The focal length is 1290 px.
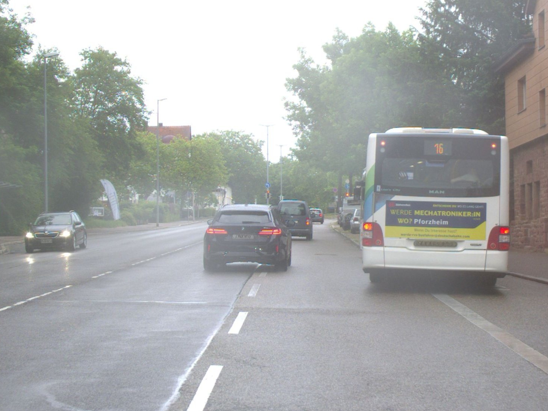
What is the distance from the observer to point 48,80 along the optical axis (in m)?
79.2

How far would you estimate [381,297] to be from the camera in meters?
21.1

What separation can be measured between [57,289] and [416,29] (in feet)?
111

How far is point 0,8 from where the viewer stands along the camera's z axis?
59625 mm

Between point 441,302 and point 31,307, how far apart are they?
643 centimetres

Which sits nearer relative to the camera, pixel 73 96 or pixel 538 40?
pixel 538 40

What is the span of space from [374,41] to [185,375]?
137 ft

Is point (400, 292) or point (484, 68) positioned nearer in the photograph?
point (400, 292)

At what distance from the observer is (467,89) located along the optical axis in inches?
1808

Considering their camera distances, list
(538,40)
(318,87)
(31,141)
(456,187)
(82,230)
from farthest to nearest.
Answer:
(31,141) > (318,87) > (82,230) > (538,40) > (456,187)

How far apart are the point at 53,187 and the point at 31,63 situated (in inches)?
296

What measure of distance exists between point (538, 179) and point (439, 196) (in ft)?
70.1

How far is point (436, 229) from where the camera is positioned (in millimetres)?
21936

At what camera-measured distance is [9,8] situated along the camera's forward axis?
59684mm

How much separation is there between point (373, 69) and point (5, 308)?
114 feet

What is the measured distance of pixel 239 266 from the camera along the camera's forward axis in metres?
28.0

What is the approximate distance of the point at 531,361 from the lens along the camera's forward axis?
1251cm

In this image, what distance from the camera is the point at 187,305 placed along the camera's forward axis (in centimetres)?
1871

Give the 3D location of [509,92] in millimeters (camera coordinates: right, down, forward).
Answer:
(8328, -3953, 45520)

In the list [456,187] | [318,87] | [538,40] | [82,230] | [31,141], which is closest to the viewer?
[456,187]

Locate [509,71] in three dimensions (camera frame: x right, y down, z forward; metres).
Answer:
(8.41, -4.74, 46.03)

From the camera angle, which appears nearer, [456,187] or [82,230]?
[456,187]

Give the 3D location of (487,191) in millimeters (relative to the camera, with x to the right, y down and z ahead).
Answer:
(3612, -234, 21837)
